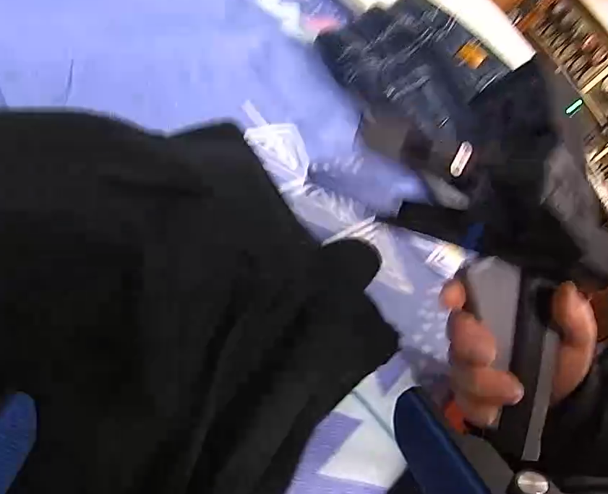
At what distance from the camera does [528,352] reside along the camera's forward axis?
0.227 meters

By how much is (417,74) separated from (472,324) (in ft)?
1.275

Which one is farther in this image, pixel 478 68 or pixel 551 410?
pixel 478 68

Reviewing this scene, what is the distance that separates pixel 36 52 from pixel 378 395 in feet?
1.024

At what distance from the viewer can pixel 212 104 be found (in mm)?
332

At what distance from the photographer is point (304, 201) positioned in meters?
0.328

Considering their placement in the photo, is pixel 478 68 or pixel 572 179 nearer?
pixel 572 179

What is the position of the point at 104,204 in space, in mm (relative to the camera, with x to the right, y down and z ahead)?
(-71, -16, 148)

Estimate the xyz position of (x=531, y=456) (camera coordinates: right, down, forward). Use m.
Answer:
(0.142, 0.119, 0.220)

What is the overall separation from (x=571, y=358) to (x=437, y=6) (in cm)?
57.1

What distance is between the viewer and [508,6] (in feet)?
7.820

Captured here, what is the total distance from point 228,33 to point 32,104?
9.73 inches

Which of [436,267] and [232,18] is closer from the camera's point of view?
[436,267]

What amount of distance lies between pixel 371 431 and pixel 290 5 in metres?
0.584

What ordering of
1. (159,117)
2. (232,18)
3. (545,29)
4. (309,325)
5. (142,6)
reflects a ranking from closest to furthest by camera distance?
(309,325)
(159,117)
(142,6)
(232,18)
(545,29)

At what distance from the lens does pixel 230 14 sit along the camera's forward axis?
1.460 ft

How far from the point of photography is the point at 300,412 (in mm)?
177

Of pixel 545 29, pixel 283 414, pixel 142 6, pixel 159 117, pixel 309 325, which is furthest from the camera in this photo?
pixel 545 29

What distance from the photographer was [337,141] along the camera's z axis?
420mm

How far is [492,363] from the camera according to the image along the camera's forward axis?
0.225m

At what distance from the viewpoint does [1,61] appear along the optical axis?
0.223 metres

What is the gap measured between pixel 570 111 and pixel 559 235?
7.2cm

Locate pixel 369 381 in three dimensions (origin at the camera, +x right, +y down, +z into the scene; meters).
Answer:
(0.039, 0.075, 0.242)
